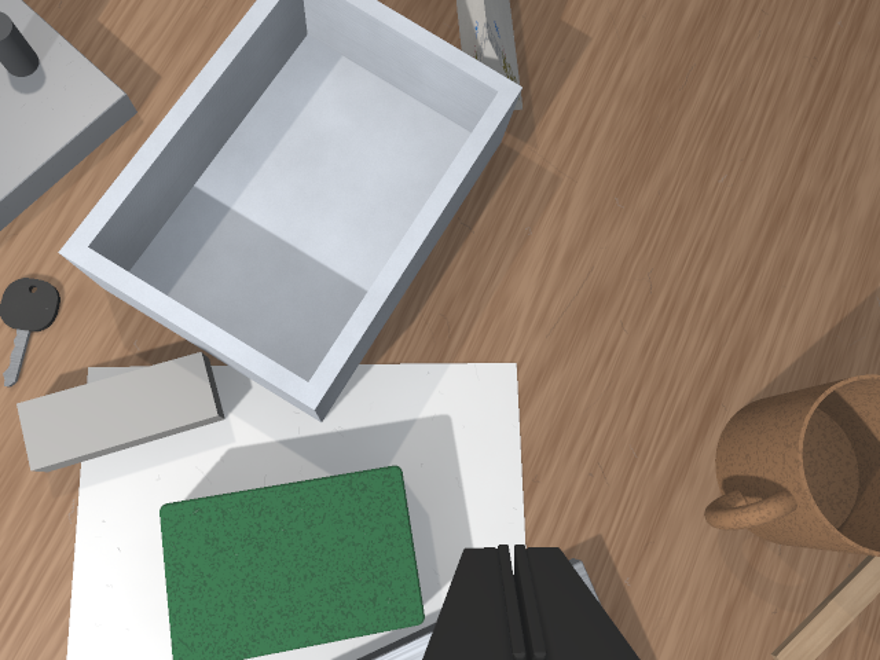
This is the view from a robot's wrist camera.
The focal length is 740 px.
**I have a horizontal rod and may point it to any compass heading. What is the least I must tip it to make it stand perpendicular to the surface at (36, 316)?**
Approximately 90°.

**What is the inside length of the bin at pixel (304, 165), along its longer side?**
Approximately 16.9 cm.

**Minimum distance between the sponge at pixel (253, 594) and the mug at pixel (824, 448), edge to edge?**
Approximately 13.9 cm.

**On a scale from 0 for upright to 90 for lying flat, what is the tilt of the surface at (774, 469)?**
Approximately 0°.

